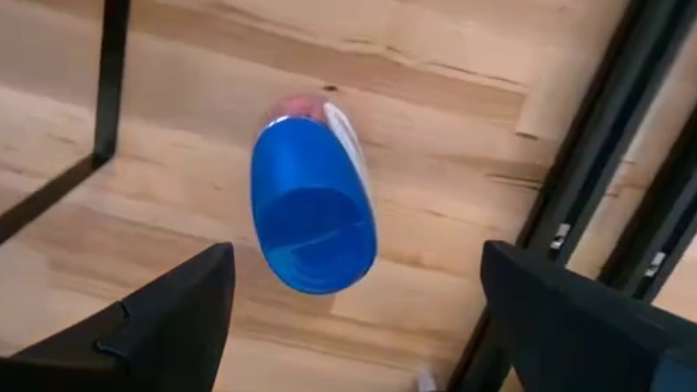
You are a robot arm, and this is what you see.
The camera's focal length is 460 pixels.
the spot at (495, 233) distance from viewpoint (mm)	266
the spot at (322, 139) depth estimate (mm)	166
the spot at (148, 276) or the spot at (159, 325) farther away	spot at (148, 276)
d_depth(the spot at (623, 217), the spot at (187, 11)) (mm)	45
